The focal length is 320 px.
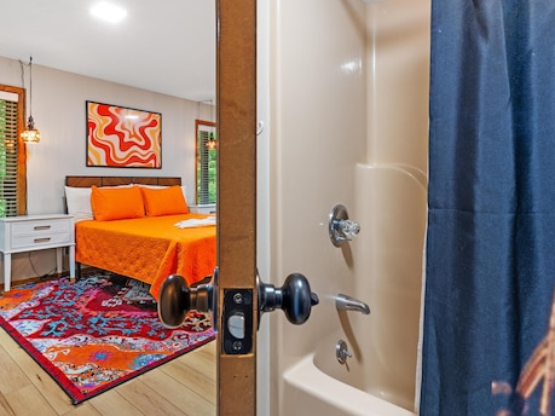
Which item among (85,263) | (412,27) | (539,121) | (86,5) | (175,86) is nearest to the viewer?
(539,121)

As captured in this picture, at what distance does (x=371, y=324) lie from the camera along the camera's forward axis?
58.0 inches

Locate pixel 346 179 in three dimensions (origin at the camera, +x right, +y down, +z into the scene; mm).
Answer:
(282, -121, 1360)

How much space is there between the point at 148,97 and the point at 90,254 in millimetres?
2235

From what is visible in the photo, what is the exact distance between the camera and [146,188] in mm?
3857

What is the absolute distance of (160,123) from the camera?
168 inches

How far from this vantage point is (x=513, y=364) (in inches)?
28.9

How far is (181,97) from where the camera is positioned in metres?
4.44

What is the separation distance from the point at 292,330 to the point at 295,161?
0.52 metres

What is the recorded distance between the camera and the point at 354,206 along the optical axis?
144 cm

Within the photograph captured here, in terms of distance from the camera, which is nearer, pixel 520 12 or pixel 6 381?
pixel 520 12

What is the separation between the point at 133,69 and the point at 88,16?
1116 mm

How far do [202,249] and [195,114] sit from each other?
2.87 m

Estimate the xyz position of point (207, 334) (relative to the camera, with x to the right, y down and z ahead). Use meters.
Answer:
(-0.51, 0.90, 2.27)

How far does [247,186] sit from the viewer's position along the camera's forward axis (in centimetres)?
40

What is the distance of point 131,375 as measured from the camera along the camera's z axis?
172 centimetres

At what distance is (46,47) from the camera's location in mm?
2754

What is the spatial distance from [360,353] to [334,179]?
757 mm

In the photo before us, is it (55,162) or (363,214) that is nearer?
(363,214)

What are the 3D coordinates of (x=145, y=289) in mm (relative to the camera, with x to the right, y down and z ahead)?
(-1301, 797, 3044)

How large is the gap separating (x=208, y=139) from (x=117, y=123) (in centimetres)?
137

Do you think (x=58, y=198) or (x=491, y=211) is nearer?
(x=491, y=211)

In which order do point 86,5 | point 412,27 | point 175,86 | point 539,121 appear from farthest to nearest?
1. point 175,86
2. point 86,5
3. point 412,27
4. point 539,121
